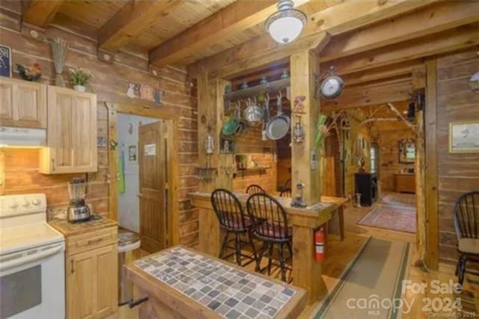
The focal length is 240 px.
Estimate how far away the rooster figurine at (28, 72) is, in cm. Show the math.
Edge pixels: (16, 70), (41, 70)
Real span ≈ 20.9 cm
Span in the image = 41 − 16 = 25 px
Depth = focal length × real span / span in the image = 240 × 20.9 / 25 = 200.6 cm
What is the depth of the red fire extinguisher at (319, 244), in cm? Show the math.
Edge pixels: (319, 228), (319, 261)
Real span ≈ 31.6 cm
Span in the image = 261 − 228 = 33 px
Depth = focal length × real span / span in the image = 240 × 31.6 / 33 = 229.8 cm
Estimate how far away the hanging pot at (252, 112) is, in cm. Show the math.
Edge pixels: (253, 96), (253, 124)
Real span ≈ 35.1 cm
Span in the image = 124 − 96 = 28 px
Depth = focal length × real span / span in the image = 240 × 35.1 / 28 = 300.9 cm
